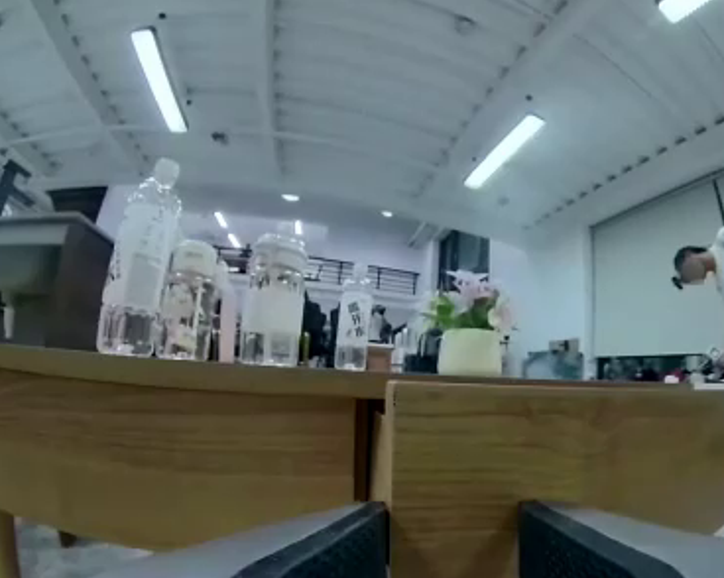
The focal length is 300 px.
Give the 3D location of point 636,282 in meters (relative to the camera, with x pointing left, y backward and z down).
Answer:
(-3.050, -2.507, -0.247)

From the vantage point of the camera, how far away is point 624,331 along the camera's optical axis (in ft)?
8.320

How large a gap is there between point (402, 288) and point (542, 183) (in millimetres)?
4333

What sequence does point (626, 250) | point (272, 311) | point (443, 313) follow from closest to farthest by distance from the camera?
point (272, 311), point (443, 313), point (626, 250)

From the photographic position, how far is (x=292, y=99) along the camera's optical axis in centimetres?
285.3

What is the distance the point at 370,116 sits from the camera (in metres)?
2.964

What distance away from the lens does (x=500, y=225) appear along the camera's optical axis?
4352 mm

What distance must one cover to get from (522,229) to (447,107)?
2.620 m

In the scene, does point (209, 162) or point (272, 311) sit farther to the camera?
point (209, 162)

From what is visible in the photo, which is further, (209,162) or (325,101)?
(209,162)

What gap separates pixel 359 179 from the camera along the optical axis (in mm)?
4064

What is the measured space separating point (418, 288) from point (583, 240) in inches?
168.04

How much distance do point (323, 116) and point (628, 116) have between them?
9.634 feet

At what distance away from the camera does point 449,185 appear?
3.811 meters

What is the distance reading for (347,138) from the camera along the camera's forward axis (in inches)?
130.80

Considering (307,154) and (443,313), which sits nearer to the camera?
(443,313)

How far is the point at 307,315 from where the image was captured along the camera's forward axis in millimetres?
4335

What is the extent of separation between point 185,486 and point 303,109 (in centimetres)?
343.9

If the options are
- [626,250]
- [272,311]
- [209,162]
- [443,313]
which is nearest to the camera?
[272,311]

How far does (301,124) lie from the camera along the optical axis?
319.6cm

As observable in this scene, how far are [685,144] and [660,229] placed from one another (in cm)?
97.9

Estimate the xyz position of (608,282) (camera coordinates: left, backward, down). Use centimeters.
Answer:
(-298.0, -289.5, -23.3)

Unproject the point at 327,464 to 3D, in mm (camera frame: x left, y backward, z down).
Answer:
(27, -172, 110)
